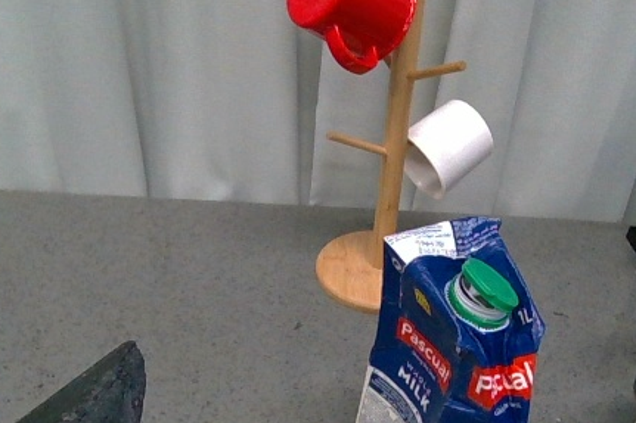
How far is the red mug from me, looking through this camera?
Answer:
15.6 inches
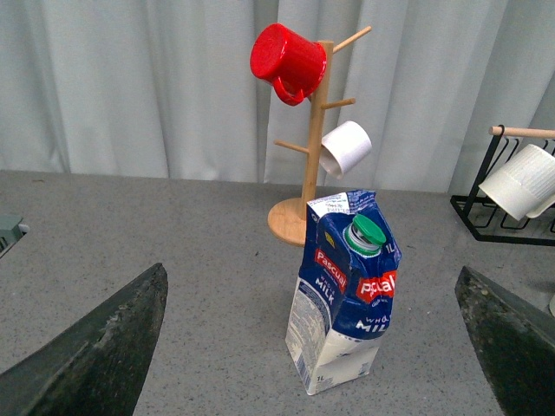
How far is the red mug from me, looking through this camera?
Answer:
15.5 inches
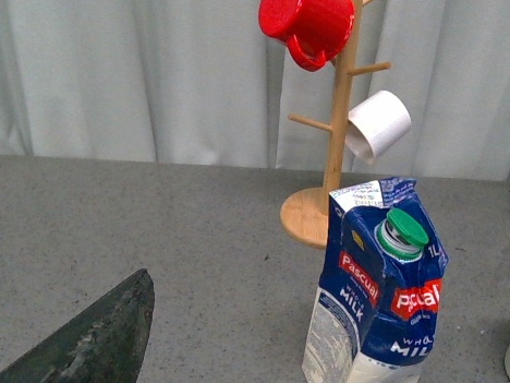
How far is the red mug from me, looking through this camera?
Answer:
15.6 inches
